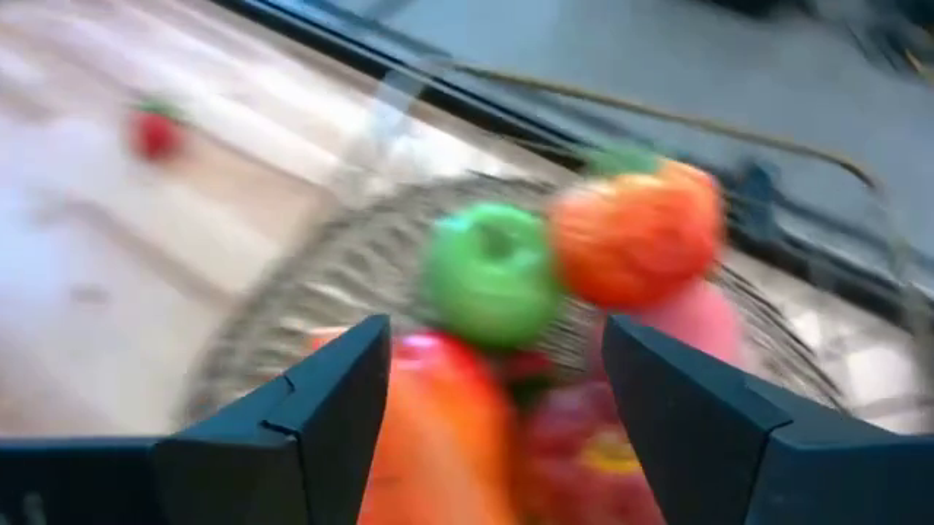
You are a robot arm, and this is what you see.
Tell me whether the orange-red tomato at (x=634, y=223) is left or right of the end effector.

right

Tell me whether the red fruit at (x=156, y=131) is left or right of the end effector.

left

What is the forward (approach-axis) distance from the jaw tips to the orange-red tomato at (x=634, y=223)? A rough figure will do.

4 in

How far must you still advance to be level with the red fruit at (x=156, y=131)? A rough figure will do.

10 in

